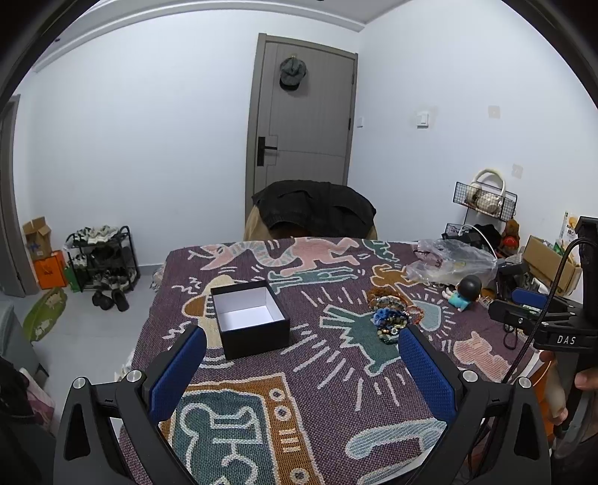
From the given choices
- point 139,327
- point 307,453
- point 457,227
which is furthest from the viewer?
point 139,327

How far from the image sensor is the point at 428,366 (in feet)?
0.26

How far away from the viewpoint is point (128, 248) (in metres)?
1.51

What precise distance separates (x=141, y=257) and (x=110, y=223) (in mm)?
423

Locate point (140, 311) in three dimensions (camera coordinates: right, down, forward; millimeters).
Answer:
(-1157, 374, 1339)

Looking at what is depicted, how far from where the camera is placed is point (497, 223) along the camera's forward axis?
713 millimetres

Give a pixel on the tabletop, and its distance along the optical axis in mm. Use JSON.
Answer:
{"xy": [336, 407], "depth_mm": 253}

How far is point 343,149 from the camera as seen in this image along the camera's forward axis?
5.957ft

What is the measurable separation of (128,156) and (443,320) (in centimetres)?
205.3

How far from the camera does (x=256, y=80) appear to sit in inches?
52.43

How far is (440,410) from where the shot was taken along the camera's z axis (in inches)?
2.49

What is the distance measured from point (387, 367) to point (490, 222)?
890 mm

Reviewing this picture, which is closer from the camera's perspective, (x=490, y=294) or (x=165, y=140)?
(x=490, y=294)

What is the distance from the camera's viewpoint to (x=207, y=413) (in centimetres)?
22.2

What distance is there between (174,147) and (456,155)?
1.83m

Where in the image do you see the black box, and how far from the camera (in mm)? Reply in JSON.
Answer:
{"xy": [249, 319], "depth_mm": 397}

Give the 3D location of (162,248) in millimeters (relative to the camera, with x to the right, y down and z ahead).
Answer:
(-1172, -93, 1694)

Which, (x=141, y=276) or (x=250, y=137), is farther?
(x=141, y=276)

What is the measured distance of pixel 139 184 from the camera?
1.40 m
